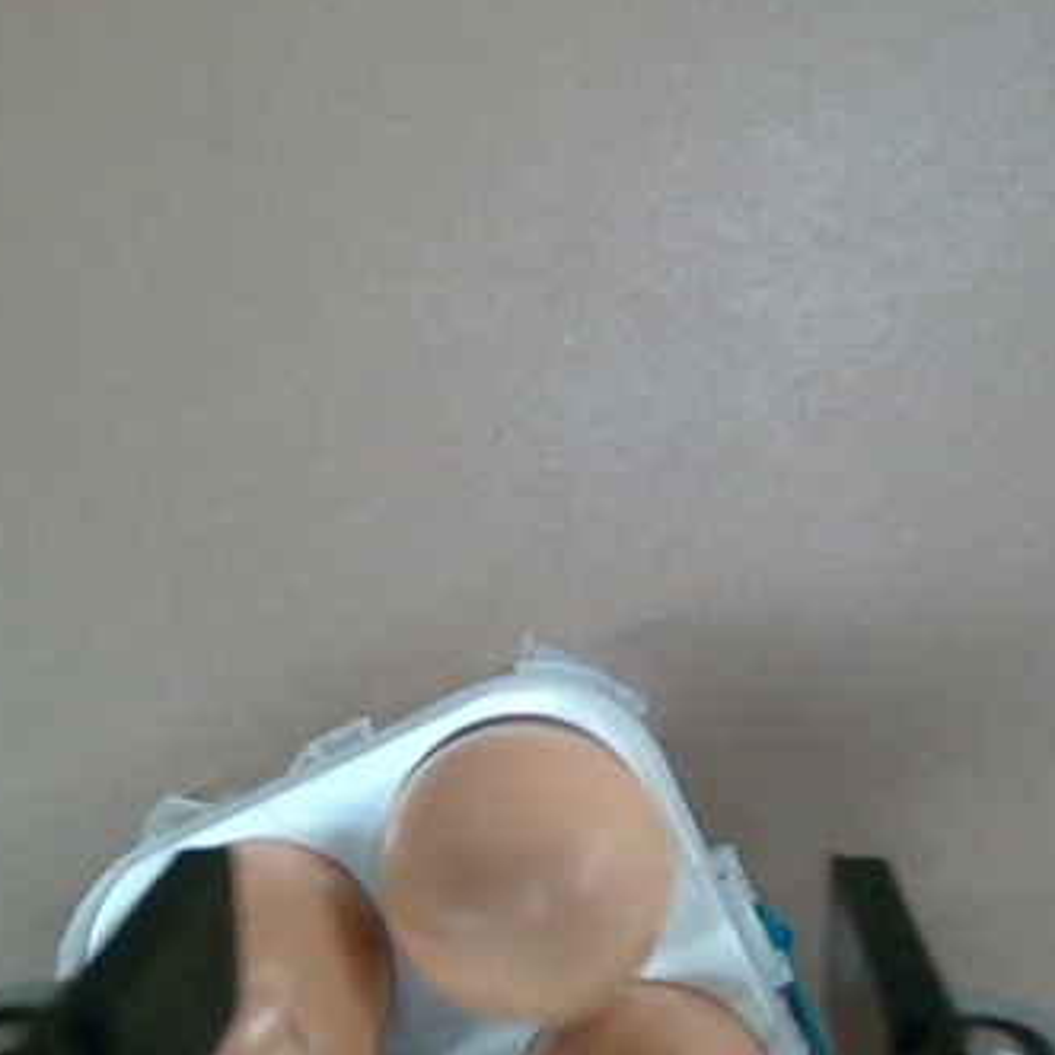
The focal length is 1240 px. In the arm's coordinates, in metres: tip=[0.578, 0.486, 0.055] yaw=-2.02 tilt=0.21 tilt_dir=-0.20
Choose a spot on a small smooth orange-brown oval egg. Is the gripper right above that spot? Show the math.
Small smooth orange-brown oval egg: at (527, 843)
Spot straight below the gripper: (541, 900)
Error right in the image ≈ -0.002 m
Error up in the image ≈ 0.007 m
Image right, in the arm's axes = (cos(yaw), sin(yaw)) = (cos(-2.02), sin(-2.02)) = (-0.434, -0.901)
Image up, in the arm's axes = (-sin(yaw), cos(yaw)) = (0.901, -0.434)
Move = error right · image right + error up · image up = -0.002 · (-0.434, -0.901) + 0.007 · (0.901, -0.434) = (0.007, -0.001) m
Target = tip + move = (0.578, 0.486) + (0.007, -0.001) = (0.585, 0.485) m
Length of the move = √(0.007² + (-0.001)²) = 0.007 m
Lined up (within 0.02 m)? 0.007 < 0.02, so yes
